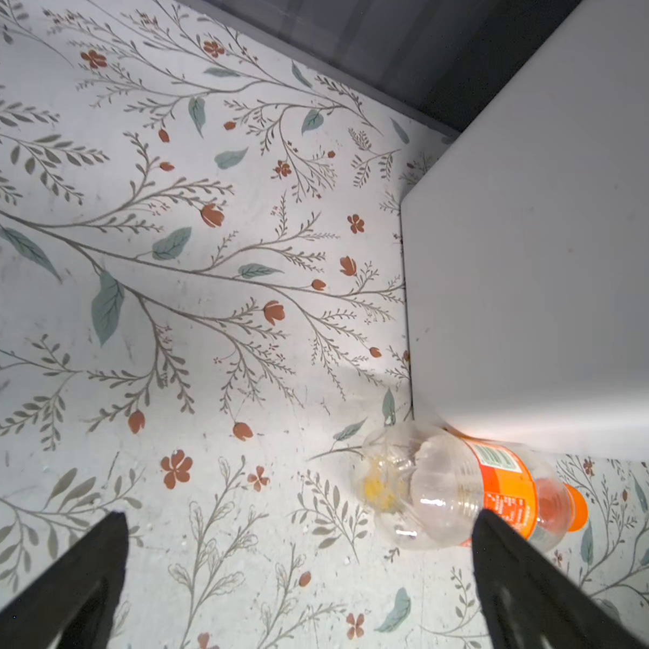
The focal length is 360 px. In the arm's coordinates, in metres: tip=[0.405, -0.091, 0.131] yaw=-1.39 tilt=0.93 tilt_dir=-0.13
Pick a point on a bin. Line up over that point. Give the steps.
Bin: at (621, 280)
Where the gripper would land: (211, 514)
Offset right in the image ≈ 0.132 m
Offset up in the image ≈ 0.083 m
Image right, in the arm's axes = (cos(yaw), sin(yaw)) = (cos(-1.39), sin(-1.39)) = (0.180, -0.984)
Image up, in the arm's axes = (-sin(yaw), cos(yaw)) = (0.984, 0.180)
Move = offset right × image right + offset up × image up = 0.132 × (0.180, -0.984) + 0.083 × (0.984, 0.180) = (0.105, -0.115) m
Goal = tip + move = (0.405, -0.091) + (0.105, -0.115) = (0.510, -0.206) m
Length of the move = √(0.105² + (-0.115)²) = 0.156 m
Lined up to begin with (within 0.02 m)? 0.156 ≥ 0.02, so no
